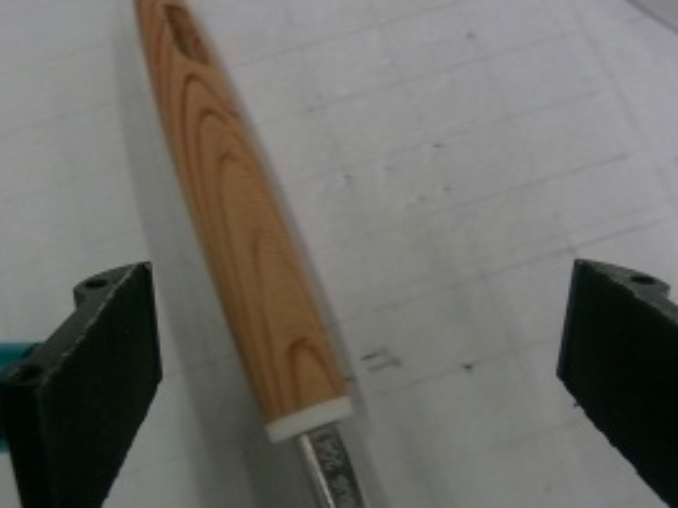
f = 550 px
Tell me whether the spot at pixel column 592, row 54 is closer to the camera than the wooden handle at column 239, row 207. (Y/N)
N.

